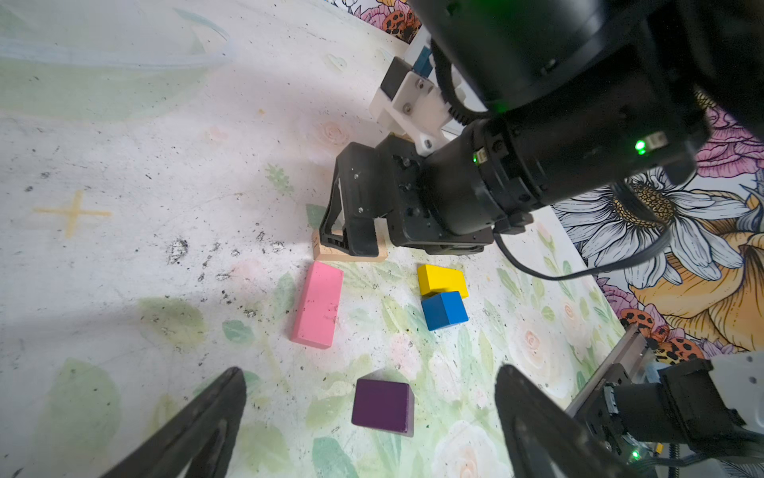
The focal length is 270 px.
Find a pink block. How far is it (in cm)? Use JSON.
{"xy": [311, 332], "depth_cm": 19.9}
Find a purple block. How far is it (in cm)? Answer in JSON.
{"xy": [383, 405], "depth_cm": 20.0}
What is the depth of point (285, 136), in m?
0.292
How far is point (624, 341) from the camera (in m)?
0.515
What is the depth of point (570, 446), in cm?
6.4
